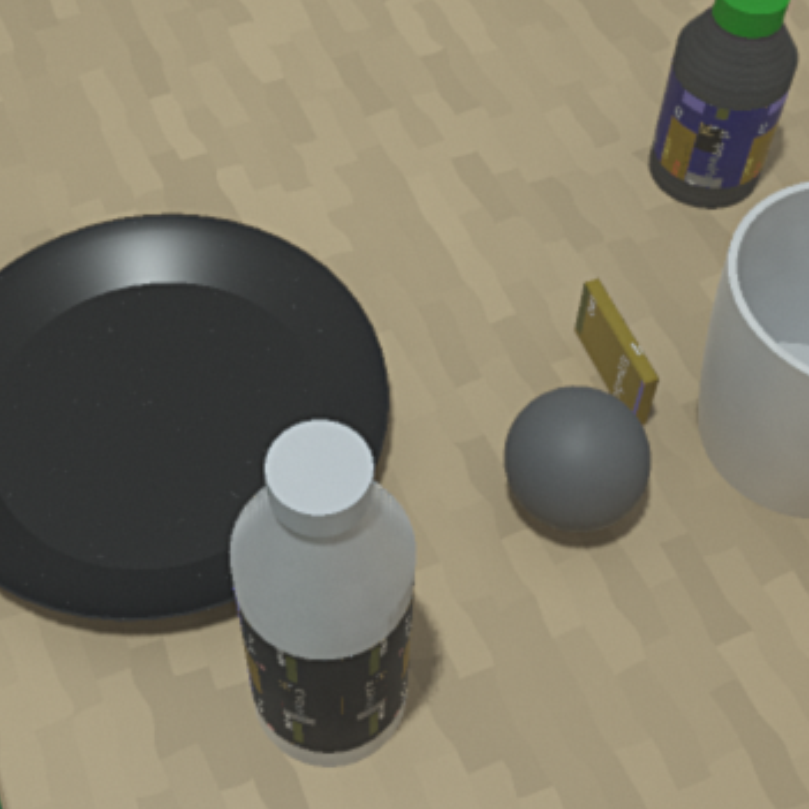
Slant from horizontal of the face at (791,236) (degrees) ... 88°
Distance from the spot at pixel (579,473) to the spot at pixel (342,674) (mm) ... 131 mm
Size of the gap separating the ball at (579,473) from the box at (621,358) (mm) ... 14 mm
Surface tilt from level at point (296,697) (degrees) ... 90°
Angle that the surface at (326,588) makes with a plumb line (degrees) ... 25°
